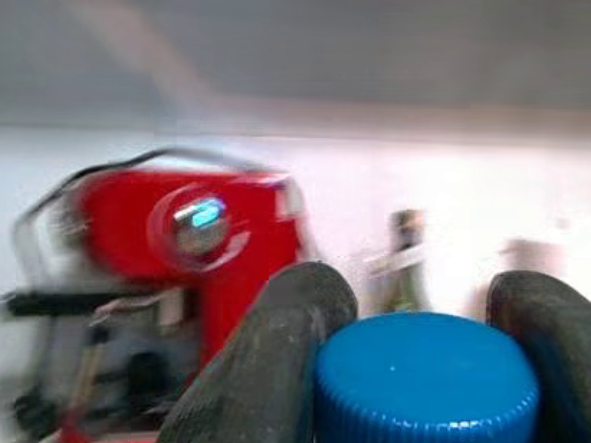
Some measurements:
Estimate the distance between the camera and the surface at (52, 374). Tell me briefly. Roughly 58.8 cm.
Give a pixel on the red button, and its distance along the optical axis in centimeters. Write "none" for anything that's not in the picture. none
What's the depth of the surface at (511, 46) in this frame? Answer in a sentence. It's roughly 83.0 cm from the lens.
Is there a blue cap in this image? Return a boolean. true
